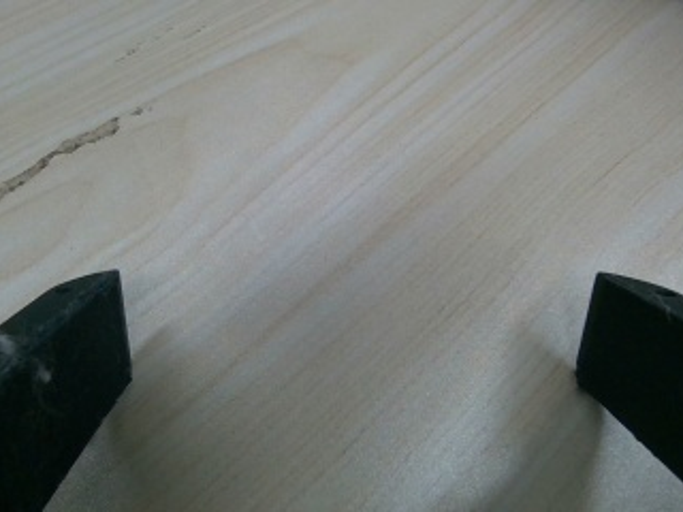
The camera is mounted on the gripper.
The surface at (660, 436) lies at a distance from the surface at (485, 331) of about thirty-seven millimetres.
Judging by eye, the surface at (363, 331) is one hundred two millimetres from the camera.
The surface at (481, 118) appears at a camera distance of one hundred thirty-two millimetres.
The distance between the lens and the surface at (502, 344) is one hundred three millimetres.
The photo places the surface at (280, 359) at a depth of ninety-eight millimetres.
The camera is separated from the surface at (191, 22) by one hundred forty-five millimetres.
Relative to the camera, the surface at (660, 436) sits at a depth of seventy-two millimetres.
